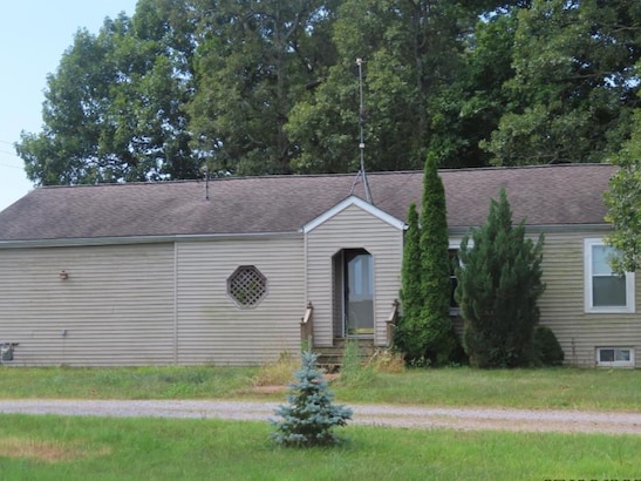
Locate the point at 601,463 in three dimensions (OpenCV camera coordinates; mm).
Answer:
(2566, 2037, 8208)

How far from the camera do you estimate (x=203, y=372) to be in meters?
17.7

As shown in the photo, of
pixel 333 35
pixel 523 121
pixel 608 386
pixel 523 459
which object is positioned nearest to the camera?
pixel 523 459

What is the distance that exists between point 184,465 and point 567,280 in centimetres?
1247

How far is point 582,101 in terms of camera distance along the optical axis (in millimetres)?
28052

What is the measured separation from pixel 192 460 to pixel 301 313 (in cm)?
1108

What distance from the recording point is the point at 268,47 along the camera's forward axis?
110 ft

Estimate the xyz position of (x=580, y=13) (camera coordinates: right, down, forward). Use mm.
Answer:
(7845, -6838, 27132)

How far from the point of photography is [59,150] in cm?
3680

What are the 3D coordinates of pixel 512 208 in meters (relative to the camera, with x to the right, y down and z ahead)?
(4.28, -0.72, 20.03)

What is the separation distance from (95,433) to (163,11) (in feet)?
93.0

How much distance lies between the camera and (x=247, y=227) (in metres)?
20.3

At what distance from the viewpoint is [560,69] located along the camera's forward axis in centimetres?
2709

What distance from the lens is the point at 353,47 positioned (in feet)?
99.8

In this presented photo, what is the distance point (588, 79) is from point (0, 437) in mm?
23264

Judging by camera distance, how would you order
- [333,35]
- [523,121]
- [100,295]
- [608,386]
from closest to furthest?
[608,386]
[100,295]
[523,121]
[333,35]

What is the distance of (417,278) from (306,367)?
9.21 metres

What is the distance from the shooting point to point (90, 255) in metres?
21.0

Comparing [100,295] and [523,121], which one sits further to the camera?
[523,121]

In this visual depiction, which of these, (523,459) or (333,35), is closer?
(523,459)

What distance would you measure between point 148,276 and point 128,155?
1729 cm

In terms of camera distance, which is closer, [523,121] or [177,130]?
[523,121]

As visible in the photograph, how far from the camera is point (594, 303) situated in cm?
1912
